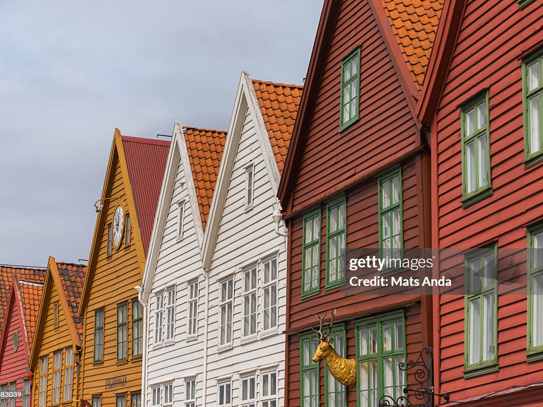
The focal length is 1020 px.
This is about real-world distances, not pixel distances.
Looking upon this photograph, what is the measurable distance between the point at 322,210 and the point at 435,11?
4.67 meters

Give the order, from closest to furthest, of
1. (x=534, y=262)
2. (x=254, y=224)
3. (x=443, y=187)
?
1. (x=534, y=262)
2. (x=443, y=187)
3. (x=254, y=224)

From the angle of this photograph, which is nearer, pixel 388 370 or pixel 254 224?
pixel 388 370

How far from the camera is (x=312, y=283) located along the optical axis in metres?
21.2

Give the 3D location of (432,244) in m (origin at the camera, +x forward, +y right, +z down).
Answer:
(16.74, 2.64, 0.67)

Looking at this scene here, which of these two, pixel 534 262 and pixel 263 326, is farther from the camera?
pixel 263 326

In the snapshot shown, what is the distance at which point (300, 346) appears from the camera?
2137 cm

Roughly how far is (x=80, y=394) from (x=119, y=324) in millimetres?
3726

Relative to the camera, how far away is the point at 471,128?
16144 millimetres

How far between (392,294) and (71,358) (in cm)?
2119

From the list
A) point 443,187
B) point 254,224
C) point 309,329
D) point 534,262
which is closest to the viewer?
point 534,262

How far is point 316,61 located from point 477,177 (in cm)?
710

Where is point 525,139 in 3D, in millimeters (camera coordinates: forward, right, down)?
(14351, 3569, -903)

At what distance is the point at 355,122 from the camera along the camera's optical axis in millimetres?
20142

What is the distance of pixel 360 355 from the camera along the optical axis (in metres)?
18.9

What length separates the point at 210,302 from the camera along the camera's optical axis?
26828 mm

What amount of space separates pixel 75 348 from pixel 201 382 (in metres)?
10.5

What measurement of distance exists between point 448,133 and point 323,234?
196 inches

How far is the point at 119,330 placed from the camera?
32.9 metres

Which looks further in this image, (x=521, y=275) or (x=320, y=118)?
(x=320, y=118)

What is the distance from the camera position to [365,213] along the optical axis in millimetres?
19360

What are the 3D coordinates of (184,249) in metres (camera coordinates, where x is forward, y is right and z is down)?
(28.88, -2.46, 1.31)

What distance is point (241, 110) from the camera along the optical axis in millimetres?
26289
